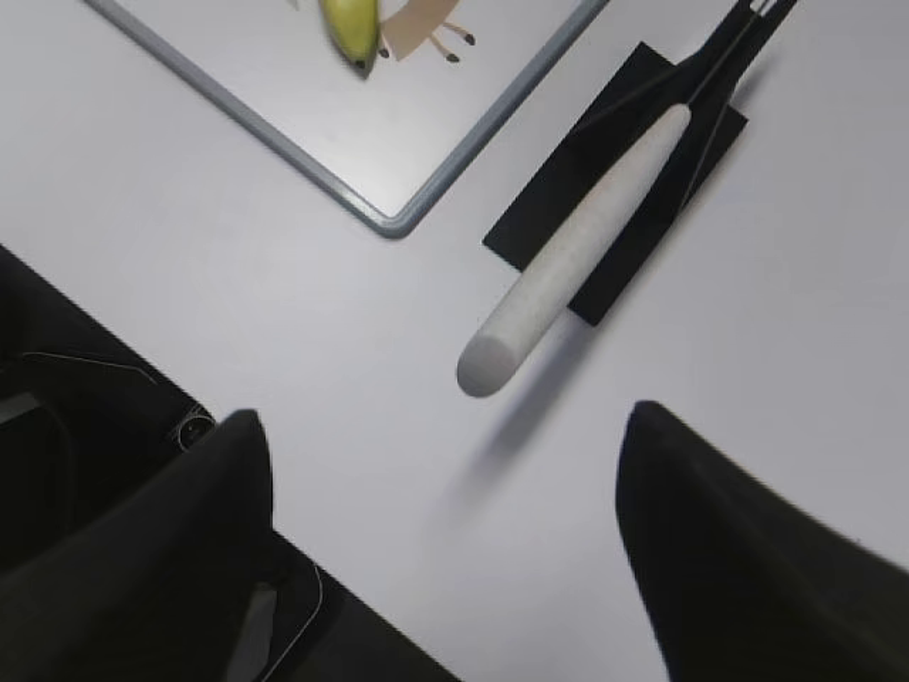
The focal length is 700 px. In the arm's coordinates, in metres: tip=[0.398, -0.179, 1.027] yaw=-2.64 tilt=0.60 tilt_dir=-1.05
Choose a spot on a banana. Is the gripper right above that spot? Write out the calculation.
Banana: pixel (351, 20)
Where the gripper would land: (448, 444)
Error right in the picture ≈ -0.049 m
Error up in the picture ≈ 0.218 m
Picture right, in the arm's axes = (cos(yaw), sin(yaw)) = (cos(-2.64), sin(-2.64)) = (-0.877, -0.481)
Picture up, in the arm's axes = (-sin(yaw), cos(yaw)) = (0.481, -0.877)
Move = error right × picture right + error up × picture up = -0.049 × (-0.877, -0.481) + 0.218 × (0.481, -0.877) = (0.148, -0.168) m
Target = tip + move = (0.398, -0.179) + (0.148, -0.168) = (0.546, -0.347) m
Distance to move = √(0.148² + (-0.168)²) = 0.224 m
Lined up (within 0.02 m)? 0.224 ≥ 0.02, so no
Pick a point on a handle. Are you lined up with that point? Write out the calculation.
Handle: pixel (570, 256)
Where the gripper would land: (448, 444)
Error right in the picture ≈ 0.040 m
Error up in the picture ≈ 0.063 m
Picture right, in the arm's axes = (cos(yaw), sin(yaw)) = (cos(-2.64), sin(-2.64)) = (-0.877, -0.481)
Picture up, in the arm's axes = (-sin(yaw), cos(yaw)) = (0.481, -0.877)
Move = error right × picture right + error up × picture up = 0.040 × (-0.877, -0.481) + 0.063 × (0.481, -0.877) = (-0.005, -0.074) m
Target = tip + move = (0.398, -0.179) + (-0.005, -0.074) = (0.393, -0.253) m
Distance to move = √((-0.005)² + (-0.074)²) = 0.074 m
Lined up (within 0.02 m)? 0.074 ≥ 0.02, so no
